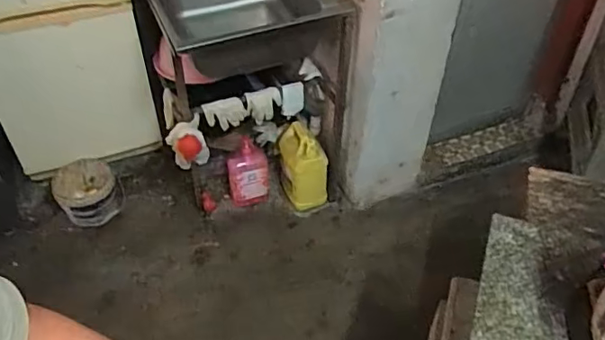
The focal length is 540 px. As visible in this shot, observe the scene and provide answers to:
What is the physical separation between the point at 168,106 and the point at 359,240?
808mm

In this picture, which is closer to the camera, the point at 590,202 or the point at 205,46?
the point at 590,202

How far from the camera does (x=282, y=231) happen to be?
196.5 centimetres

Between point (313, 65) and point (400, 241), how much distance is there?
685 millimetres

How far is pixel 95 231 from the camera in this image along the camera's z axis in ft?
6.45

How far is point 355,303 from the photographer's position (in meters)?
1.77

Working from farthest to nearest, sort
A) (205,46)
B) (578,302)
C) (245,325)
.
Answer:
(245,325)
(205,46)
(578,302)

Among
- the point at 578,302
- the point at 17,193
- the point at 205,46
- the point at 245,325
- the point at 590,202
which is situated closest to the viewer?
the point at 578,302

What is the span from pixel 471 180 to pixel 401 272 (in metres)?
0.56

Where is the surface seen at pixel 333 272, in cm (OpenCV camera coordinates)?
(10.7, 35.2, 186.0)

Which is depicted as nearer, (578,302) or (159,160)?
(578,302)

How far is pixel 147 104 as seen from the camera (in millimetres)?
1994

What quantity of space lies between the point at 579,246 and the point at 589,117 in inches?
53.01

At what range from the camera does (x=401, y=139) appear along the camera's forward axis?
6.269 feet

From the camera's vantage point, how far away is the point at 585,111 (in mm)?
2076

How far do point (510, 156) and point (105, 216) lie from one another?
63.51 inches

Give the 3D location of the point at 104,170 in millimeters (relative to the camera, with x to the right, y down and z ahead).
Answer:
(-759, 2, 2074)

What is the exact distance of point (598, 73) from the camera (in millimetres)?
2019

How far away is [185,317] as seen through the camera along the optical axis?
1.81 meters

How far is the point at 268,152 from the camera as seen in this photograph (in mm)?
2048

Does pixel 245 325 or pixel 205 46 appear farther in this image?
pixel 245 325

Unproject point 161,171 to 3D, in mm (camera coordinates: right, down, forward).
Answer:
(-543, 5, 2081)

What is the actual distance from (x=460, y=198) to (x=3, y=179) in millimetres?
1674
